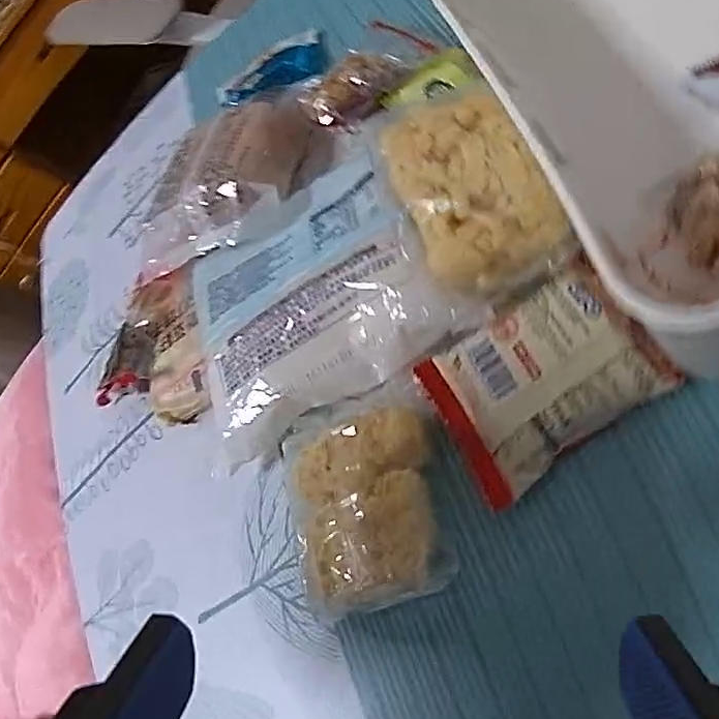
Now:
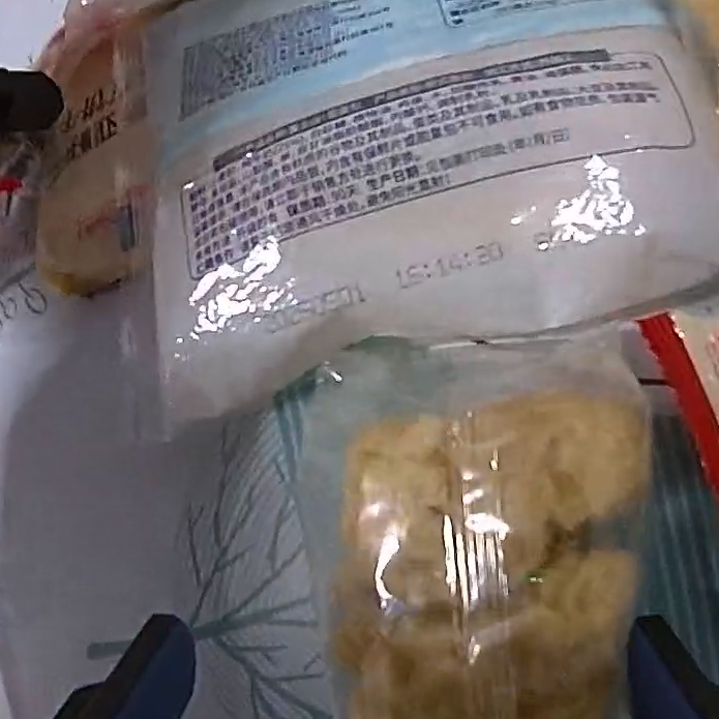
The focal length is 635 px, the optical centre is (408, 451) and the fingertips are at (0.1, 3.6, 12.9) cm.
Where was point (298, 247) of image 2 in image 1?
[265, 374]
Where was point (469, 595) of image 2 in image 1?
[346, 504]
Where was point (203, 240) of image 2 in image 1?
[228, 379]
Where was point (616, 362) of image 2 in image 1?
[401, 389]
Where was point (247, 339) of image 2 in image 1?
[252, 423]
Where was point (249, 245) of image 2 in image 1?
[246, 377]
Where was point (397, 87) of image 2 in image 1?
[293, 291]
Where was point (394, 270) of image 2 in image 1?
[305, 374]
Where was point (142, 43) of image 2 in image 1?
[186, 284]
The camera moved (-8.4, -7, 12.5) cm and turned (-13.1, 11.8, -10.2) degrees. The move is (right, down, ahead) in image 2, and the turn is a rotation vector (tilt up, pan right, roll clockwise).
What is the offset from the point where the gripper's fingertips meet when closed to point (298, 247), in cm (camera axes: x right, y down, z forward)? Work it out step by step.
In image 1: (265, 374)
Lens distortion: small
With the camera's turn undone = (265, 374) rotated by (13.1, -11.8, 10.2) degrees = (137, 167)
Disparity in x = 137 - 298 = -161 px
Pixels from centre = 137 - 408 = -271 px
Depth = (focal length · move right - pixels from centre · move ahead) / disparity = (635 · (-8.4) - (-271) · 12.5) / (-161) = (-5334 - (-3387.5)) / (-161) = -1946.5 / (-161) = 12.1 cm
Right of the camera ≈ -2.2 cm
Down from the camera ≈ -4.0 cm
From the fingertips = (right, down, depth) - fingertips = (-2.2, -4.0, 12.1) - (0.1, 3.6, 12.9) = (-2.3, -7.6, -0.8) cm
If I closed now, would that point be between the fingertips? no
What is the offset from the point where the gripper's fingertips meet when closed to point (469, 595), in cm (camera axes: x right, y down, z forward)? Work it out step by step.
In image 1: (346, 504)
Lens distortion: small
With the camera's turn undone = (346, 504) rotated by (13.1, -11.8, 10.2) degrees = (213, 333)
Disparity in y = 333 - 595 = -262 px
Pixels from centre = 333 - 451 = -118 px
Depth = (focal length · move down - pixels from centre · move ahead) / disparity = (635 · (-7) - (-118) · 12.5) / (-262) = (-4445 - (-1475)) / (-262) = -2970 / (-262) = 11.3 cm
Right of the camera = (x - centre x) · depth / focal length = (469 - 408) · 11.3 / 635 = 1.1 cm
Down from the camera = (y - centre y) · depth / focal length = (595 - 451) · 11.3 / 635 = 2.6 cm
From the fingertips = (right, down, depth) - fingertips = (1.1, 2.6, 11.3) - (0.1, 3.6, 12.9) = (1.0, -1.0, -1.6) cm
If I closed now, would that point be between the fingertips? maybe
